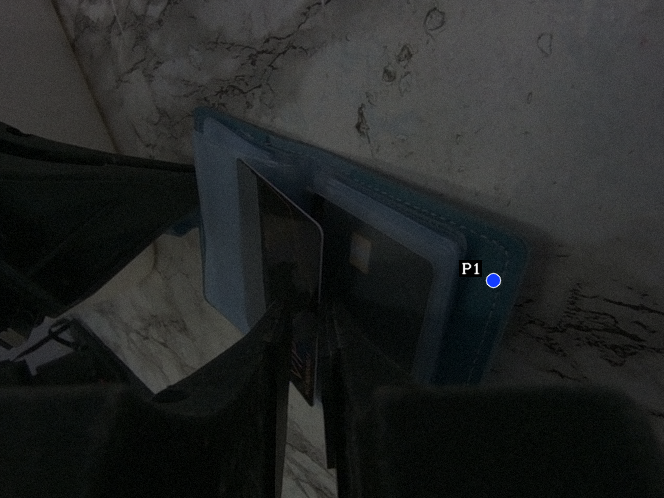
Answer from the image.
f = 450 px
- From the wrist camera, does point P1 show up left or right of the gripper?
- Should be right.
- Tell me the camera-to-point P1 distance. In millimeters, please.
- It's about 111 mm away.
